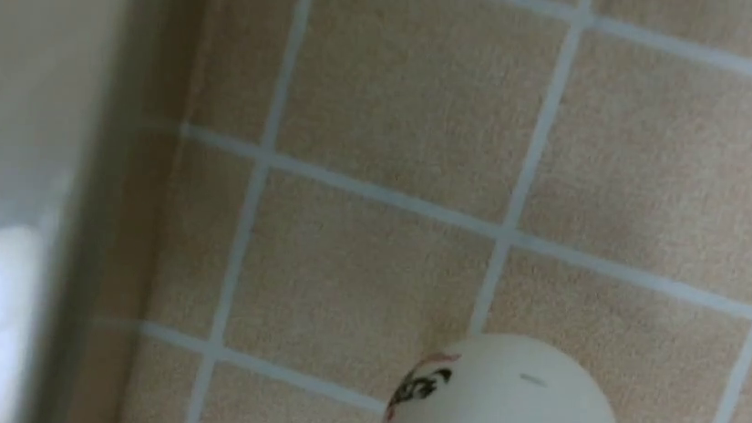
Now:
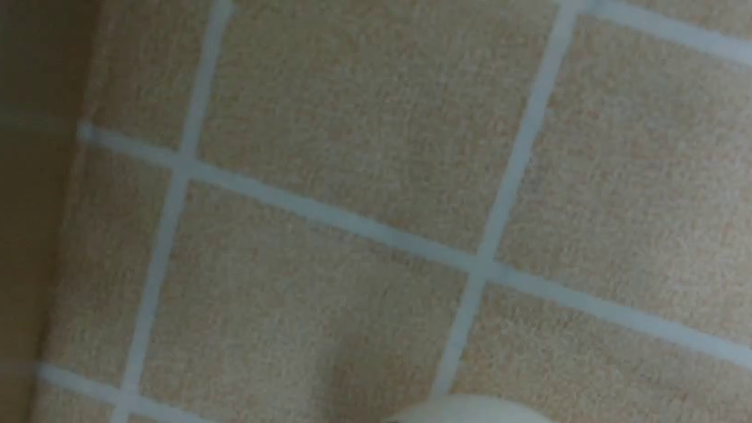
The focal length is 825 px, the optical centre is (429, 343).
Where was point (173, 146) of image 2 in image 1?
[256, 140]
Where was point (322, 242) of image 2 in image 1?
[376, 216]
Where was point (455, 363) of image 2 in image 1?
[485, 314]
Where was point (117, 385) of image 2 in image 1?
[205, 338]
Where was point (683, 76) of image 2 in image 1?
[668, 77]
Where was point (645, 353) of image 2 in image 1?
[641, 303]
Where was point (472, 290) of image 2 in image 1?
[499, 253]
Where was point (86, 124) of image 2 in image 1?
[185, 123]
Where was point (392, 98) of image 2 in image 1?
[434, 98]
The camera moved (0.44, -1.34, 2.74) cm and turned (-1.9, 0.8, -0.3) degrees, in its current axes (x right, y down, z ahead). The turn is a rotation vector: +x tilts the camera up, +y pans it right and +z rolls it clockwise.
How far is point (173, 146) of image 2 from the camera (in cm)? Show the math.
In image 1: (256, 140)
Lens distortion: small
Corrected for the turn = (256, 140) rotated by (1.9, -0.8, 0.3) degrees = (244, 109)
Shift in x = 244 - 173 = 71 px
Pixels from centre = 244 - 429 = -185 px
Depth = (focal length * move right - pixels from centre * move ahead) / shift = (825 * 0.44 - (-185) * 2.74) / 71 = (363 - (-506.9)) / 71 = 869.9 / 71 = 12.3 cm
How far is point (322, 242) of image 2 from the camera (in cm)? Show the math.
In image 1: (376, 216)
Lens distortion: small
Corrected for the turn = (376, 216) rotated by (1.9, -0.8, 0.3) degrees = (365, 187)
Shift in y = 187 - 242 = -55 px
Pixels from centre = 187 - 343 = -156 px
Depth = (focal length * move down - pixels from centre * move ahead) / shift = (825 * (-1.34) - (-156) * 2.74) / (-55) = (-1105.5 - (-427.44)) / (-55) = -678.06 / (-55) = 12.3 cm
